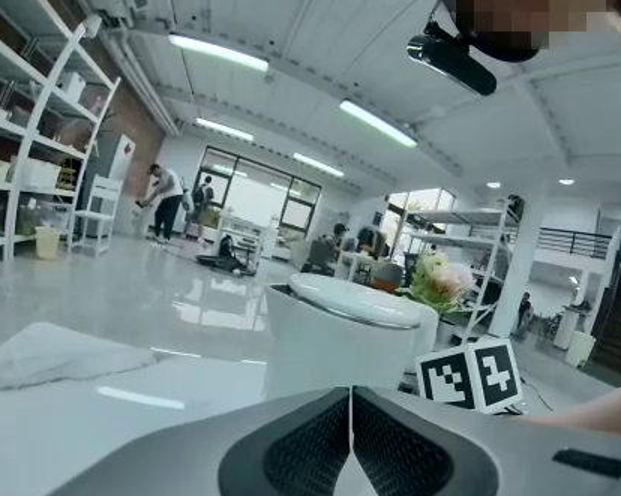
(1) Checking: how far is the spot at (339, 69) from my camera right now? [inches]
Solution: 98.8in
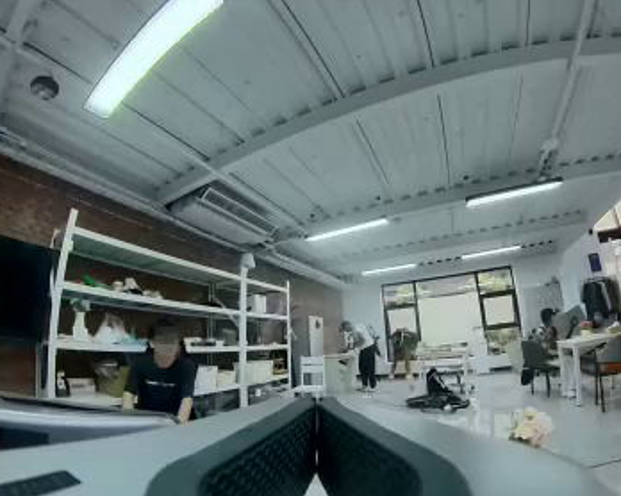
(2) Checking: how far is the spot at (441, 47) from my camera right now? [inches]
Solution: 62.0in
